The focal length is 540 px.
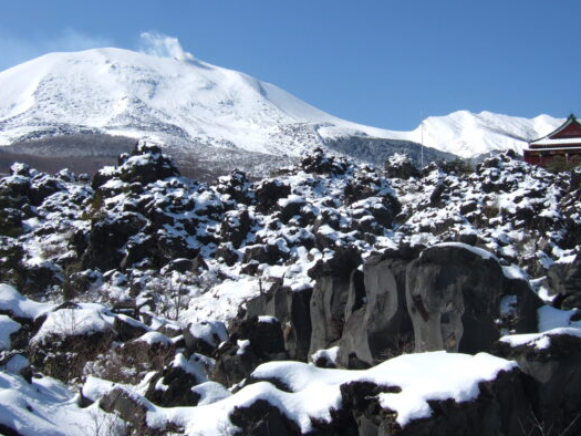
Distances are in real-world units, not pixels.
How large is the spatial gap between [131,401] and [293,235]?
20.3 metres

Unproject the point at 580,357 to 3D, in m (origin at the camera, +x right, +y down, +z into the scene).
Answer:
(4.37, 2.11, 7.97)

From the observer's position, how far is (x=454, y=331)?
10298 mm

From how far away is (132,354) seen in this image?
1291 cm

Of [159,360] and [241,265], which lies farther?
[241,265]

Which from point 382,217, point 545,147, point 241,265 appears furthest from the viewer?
point 545,147

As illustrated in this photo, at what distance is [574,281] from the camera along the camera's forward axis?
504 inches

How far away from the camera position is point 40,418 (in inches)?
295

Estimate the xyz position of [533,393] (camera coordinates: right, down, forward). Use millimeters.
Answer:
(3523, 2540, 7685)

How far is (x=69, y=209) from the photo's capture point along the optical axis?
128 feet

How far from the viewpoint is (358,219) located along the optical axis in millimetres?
30518

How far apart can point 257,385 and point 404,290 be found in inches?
204

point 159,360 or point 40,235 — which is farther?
point 40,235

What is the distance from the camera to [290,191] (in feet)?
118

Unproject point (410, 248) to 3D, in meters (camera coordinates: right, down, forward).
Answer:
(2.89, 0.74, 12.98)

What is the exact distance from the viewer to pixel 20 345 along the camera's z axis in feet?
37.6

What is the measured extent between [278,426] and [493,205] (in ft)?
83.0

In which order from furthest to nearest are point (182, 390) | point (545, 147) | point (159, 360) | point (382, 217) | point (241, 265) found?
point (545, 147) > point (382, 217) > point (241, 265) > point (159, 360) > point (182, 390)

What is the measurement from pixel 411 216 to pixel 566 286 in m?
21.0

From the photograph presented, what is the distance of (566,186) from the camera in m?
32.3

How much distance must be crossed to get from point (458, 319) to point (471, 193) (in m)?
25.6

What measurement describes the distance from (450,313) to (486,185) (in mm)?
26337
